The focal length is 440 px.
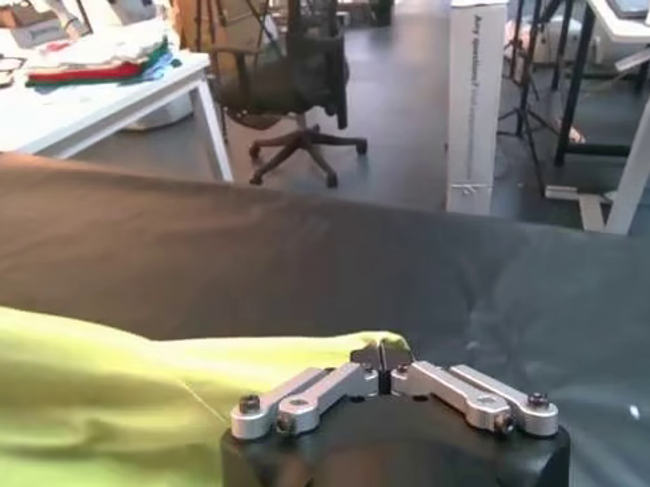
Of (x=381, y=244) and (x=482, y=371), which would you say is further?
(x=381, y=244)

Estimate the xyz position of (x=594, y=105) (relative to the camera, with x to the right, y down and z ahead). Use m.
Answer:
(1.597, -0.817, 2.478)

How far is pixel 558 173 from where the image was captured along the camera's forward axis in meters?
1.904

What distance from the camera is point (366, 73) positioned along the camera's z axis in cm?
339.3

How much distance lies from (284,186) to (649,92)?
90.85 inches

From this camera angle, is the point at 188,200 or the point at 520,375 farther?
the point at 188,200

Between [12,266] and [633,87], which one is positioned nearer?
[12,266]

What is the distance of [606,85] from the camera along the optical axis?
264.0 cm

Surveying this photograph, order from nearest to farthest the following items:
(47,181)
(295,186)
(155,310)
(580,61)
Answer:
1. (155,310)
2. (47,181)
3. (580,61)
4. (295,186)

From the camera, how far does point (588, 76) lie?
2800 mm

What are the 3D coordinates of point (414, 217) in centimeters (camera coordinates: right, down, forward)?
(9.9, -2.8, 47.7)

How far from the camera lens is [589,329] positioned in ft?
1.085

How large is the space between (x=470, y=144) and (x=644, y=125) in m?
0.499

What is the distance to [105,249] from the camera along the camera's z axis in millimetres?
504

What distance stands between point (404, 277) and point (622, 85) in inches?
120.96

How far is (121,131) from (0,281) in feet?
8.883

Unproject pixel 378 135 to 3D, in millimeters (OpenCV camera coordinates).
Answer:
(315, -623, 2517)

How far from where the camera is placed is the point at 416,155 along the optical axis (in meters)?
2.284

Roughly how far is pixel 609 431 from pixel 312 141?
2.033 metres

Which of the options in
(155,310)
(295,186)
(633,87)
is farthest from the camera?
(633,87)

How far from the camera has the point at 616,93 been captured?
8.449 feet

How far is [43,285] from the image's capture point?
18.43 inches

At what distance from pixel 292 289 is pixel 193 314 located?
0.091m
